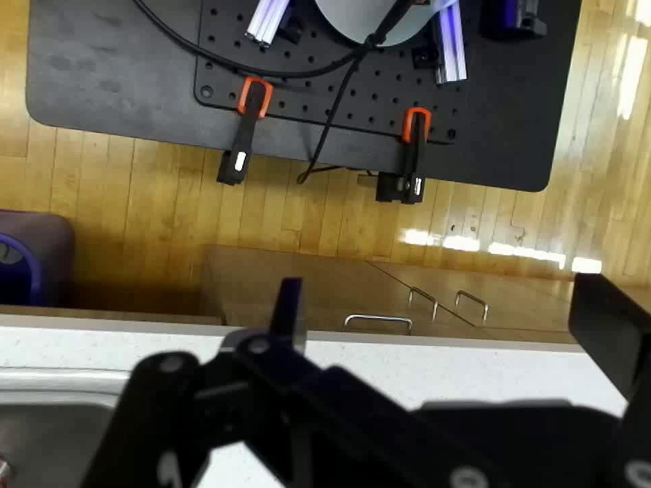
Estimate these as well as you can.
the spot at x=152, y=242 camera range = 1.37 meters.
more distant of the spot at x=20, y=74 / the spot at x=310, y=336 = The spot at x=20, y=74.
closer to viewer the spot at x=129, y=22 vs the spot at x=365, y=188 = The spot at x=129, y=22.
